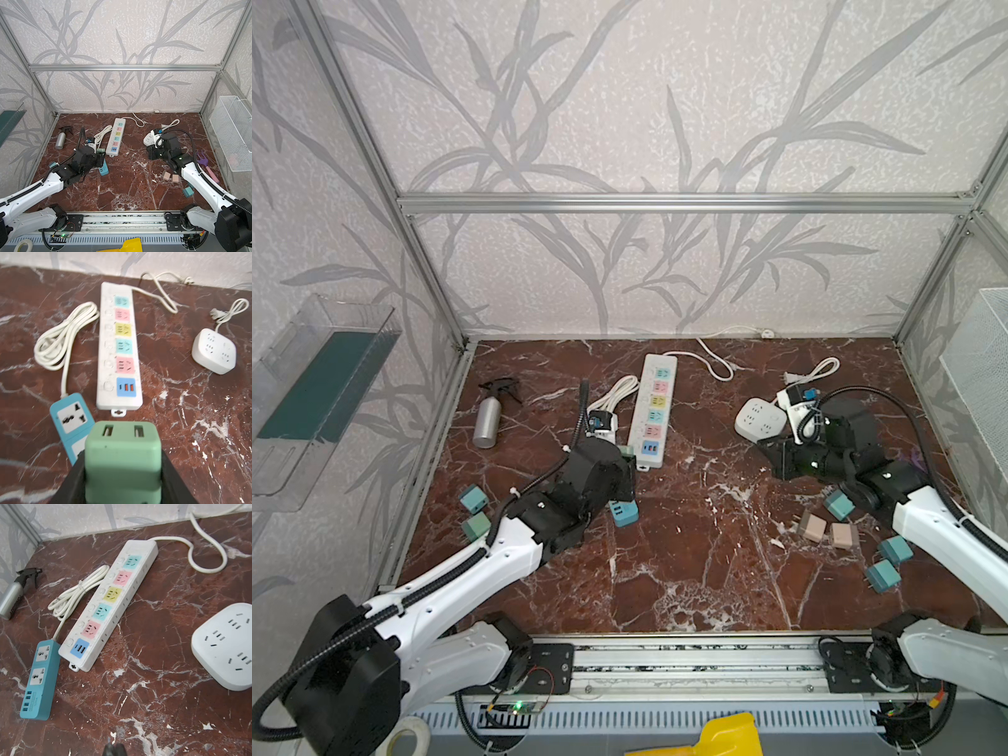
Input: Align with the square white socket block @ x=244, y=645: left or right?
[A] left
[B] right
Output: B
Input: Tell me whether the jaws would still fall short of the square white socket block @ x=244, y=645 once pushed 230 mm along their axis.
[A] Yes
[B] No
Output: B
Input: left shift needed to align gripper with the blue strip @ x=40, y=682?
[A] Yes
[B] No
Output: A
Input: In the approach direction, what's the distance between the fingertips and the blue strip @ x=40, y=682?
[A] 227 mm
[B] 160 mm
Output: A
